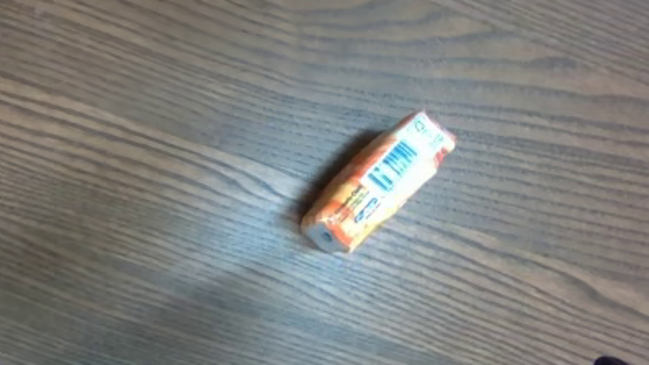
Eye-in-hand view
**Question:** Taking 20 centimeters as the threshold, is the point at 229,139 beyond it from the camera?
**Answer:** Yes.

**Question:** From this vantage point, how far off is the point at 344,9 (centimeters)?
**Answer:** About 31.0 centimeters.

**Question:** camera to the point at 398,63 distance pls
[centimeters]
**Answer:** About 31.4 centimeters.

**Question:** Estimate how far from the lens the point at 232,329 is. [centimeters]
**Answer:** About 27.6 centimeters.

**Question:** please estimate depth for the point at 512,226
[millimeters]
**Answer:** About 319 millimeters.

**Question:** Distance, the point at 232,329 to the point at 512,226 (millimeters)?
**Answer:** About 171 millimeters.

